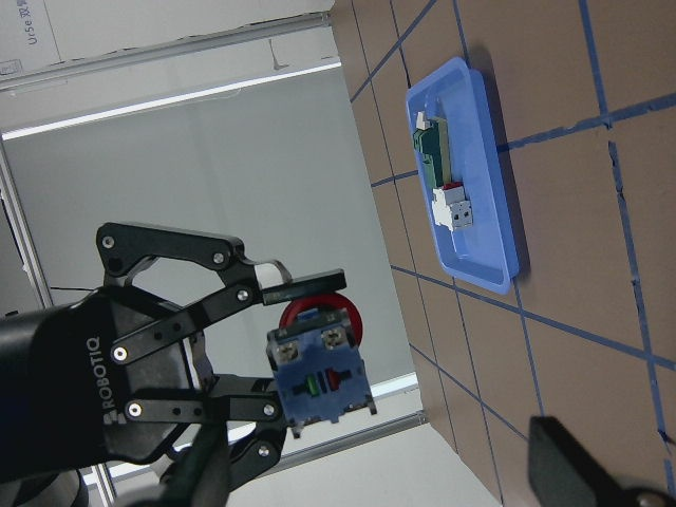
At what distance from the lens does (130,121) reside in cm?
226.8

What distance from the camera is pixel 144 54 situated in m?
1.25

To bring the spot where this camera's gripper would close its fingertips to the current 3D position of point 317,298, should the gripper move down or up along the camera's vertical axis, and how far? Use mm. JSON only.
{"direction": "up", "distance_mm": 39}

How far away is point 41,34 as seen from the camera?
2.16 meters

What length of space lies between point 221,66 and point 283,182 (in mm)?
613

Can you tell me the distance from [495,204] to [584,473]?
1.912 feet

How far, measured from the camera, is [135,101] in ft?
7.42

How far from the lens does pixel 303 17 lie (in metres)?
1.31

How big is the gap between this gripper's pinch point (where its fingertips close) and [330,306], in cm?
6.2

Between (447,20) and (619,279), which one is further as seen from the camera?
(447,20)

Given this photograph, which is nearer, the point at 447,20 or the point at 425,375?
the point at 447,20

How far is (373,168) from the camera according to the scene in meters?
1.34

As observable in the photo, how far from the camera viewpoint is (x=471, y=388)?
40.62 inches

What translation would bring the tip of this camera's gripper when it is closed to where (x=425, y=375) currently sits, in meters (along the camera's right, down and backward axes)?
(0.221, 0.297, -1.235)

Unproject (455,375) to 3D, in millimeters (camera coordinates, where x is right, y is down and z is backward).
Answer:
(255, 286, -1116)

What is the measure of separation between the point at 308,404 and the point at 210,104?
7.703 feet

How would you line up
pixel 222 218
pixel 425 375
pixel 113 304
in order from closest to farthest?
pixel 113 304 < pixel 425 375 < pixel 222 218

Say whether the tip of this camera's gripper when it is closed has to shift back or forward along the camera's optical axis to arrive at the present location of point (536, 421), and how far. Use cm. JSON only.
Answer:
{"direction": "back", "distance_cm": 1.9}

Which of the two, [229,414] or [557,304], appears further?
[557,304]

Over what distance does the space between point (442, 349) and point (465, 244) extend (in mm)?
397

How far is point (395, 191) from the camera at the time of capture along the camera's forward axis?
1.19 meters

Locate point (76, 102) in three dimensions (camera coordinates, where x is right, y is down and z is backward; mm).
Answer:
(-1224, -676, -2228)

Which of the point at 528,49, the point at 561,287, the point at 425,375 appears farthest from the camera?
the point at 425,375

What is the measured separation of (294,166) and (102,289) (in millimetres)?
2219

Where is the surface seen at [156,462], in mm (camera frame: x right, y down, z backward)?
(-87, 98, -226)

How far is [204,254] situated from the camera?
21.4 centimetres

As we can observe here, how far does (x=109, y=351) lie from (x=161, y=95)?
2.32 metres
